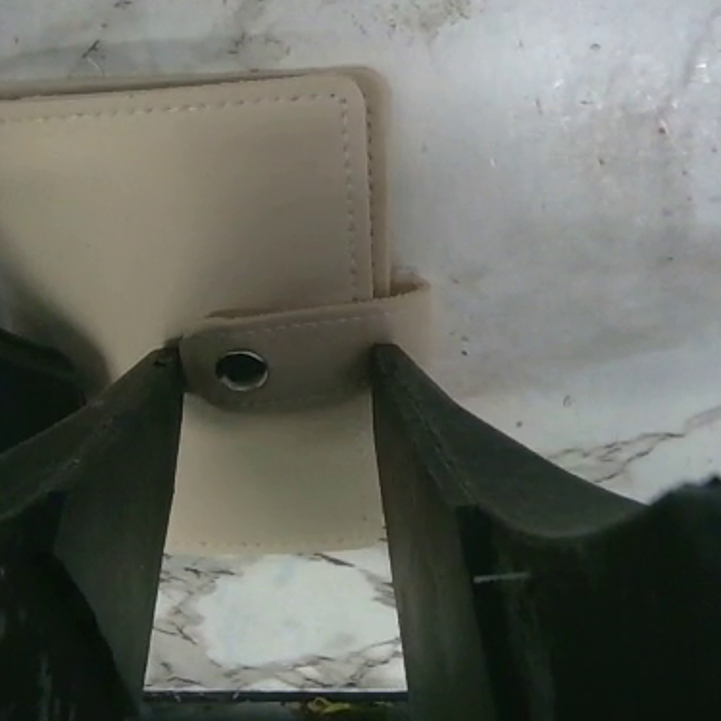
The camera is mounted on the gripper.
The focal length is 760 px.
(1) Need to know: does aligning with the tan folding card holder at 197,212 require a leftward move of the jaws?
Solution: yes
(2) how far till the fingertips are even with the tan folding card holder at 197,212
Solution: 0.6 in
